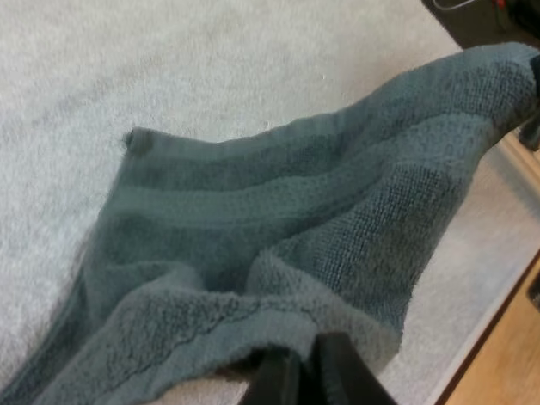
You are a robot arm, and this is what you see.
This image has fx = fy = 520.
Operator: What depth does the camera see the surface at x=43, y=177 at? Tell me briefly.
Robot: Somewhere near 13.0 inches.
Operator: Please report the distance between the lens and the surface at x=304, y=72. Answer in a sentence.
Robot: That's 18.0 inches.
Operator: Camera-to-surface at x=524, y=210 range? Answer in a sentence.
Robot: That's 19.9 inches.
